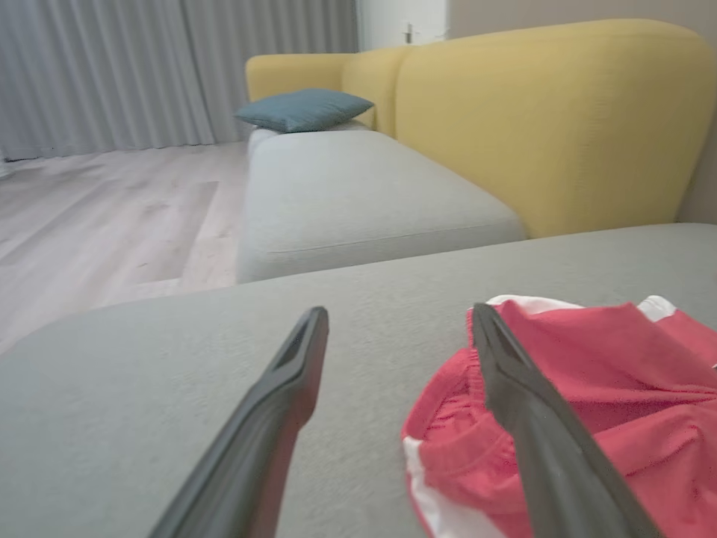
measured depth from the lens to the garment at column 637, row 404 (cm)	21.3
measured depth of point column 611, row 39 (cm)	56.1
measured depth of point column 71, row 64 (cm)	307.7
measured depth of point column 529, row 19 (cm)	112.2
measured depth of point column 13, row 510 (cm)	22.6
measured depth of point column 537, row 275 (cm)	40.7
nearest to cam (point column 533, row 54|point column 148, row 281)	point column 533, row 54
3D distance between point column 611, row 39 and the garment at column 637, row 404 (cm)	62.9
